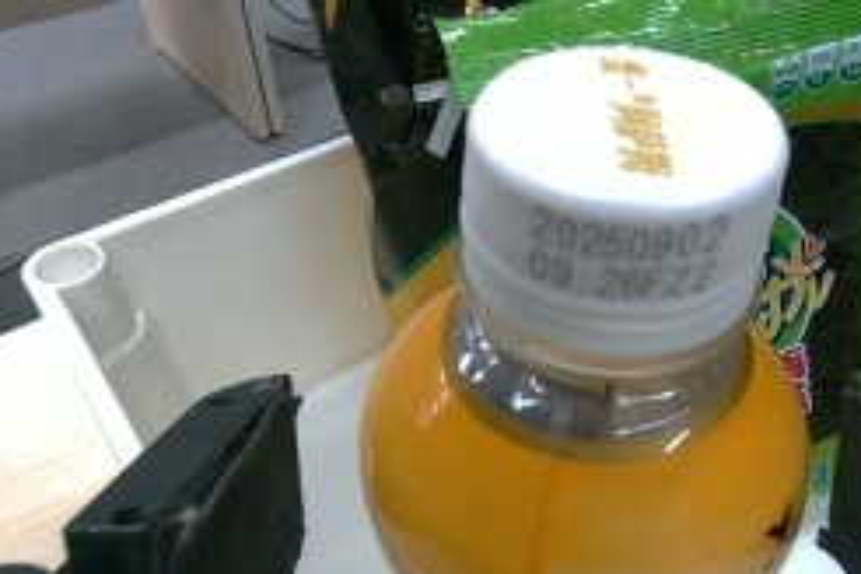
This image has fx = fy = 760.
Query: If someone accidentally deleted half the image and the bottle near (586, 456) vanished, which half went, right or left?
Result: Right.
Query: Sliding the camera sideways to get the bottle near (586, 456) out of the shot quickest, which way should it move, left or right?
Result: Left.
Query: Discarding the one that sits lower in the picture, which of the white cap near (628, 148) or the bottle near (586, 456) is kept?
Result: The white cap.
